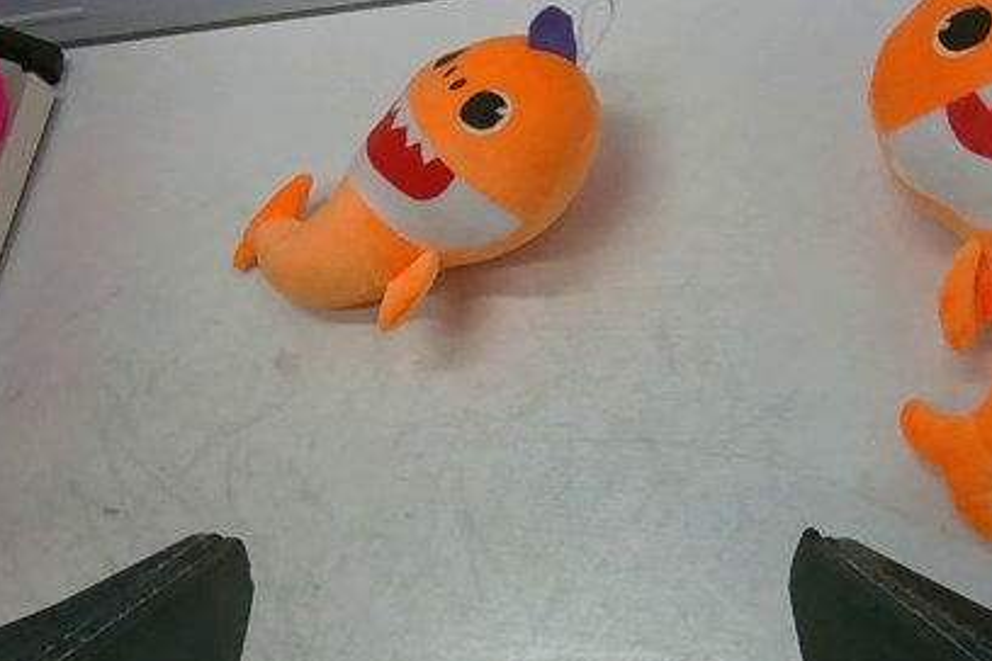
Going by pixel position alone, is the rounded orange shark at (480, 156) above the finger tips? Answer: Yes.
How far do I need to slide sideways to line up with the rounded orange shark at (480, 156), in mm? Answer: 15 mm to the left.
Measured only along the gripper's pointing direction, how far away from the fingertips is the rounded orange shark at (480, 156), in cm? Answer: 29.1 cm ahead.
